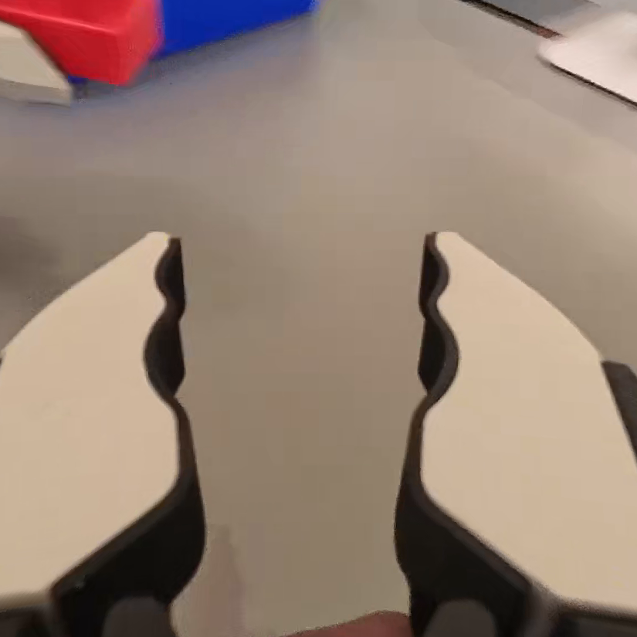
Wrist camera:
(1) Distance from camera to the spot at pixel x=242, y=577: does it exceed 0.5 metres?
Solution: no
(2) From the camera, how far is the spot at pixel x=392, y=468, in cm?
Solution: approx. 24.6 centimetres
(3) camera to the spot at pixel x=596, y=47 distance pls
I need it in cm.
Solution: approx. 51.9 centimetres
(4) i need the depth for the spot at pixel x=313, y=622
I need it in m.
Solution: approx. 0.207 metres
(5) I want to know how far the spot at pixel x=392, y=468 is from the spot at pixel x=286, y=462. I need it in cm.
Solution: approx. 4.1 centimetres
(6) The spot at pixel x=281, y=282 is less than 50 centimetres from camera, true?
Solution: yes
